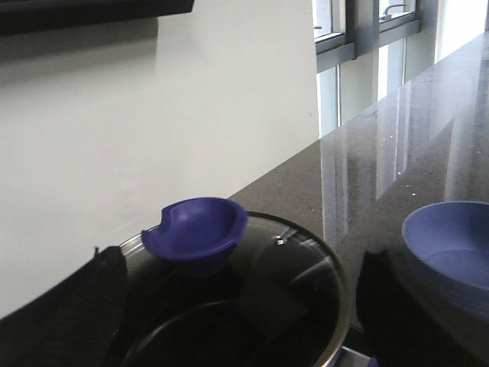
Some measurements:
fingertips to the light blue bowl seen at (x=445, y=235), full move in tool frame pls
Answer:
Move the gripper 234 millimeters to the right, 152 millimeters down and 281 millimeters forward.
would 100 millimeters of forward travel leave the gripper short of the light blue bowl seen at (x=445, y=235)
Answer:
yes
